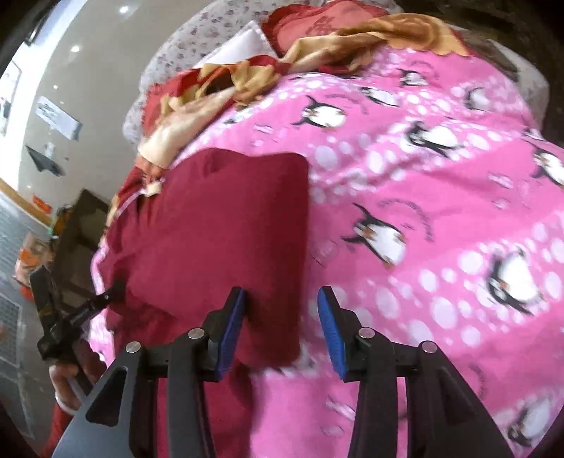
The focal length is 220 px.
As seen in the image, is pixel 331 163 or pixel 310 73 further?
pixel 310 73

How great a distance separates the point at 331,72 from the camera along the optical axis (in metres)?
0.28

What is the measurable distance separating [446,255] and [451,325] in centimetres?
4.8

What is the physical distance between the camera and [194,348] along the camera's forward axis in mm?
65

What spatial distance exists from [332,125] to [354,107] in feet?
0.10

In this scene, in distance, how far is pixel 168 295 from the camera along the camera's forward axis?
0.551 ft

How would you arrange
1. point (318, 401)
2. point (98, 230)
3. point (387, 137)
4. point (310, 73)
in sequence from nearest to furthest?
point (318, 401) < point (387, 137) < point (310, 73) < point (98, 230)

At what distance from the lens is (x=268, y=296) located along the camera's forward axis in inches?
4.70

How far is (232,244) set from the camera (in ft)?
0.45

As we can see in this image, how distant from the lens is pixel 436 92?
0.19 meters

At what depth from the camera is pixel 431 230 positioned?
13.0 centimetres

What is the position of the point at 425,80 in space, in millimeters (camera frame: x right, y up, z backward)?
(208, 229, -202)

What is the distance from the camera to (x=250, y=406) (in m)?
0.13

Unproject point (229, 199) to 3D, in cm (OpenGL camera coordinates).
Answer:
(-3.8, 2.7, -15.1)

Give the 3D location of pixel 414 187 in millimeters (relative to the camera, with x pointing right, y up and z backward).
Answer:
(104, 39, -146)

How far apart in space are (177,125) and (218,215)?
0.25 meters

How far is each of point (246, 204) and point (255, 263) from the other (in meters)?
0.04

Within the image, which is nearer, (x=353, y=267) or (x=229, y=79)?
(x=353, y=267)

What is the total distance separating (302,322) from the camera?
0.14m

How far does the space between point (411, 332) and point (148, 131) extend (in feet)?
3.08

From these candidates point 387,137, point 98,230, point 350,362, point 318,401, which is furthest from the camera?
point 98,230

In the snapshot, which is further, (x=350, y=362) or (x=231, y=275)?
(x=231, y=275)

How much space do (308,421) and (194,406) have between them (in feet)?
0.38
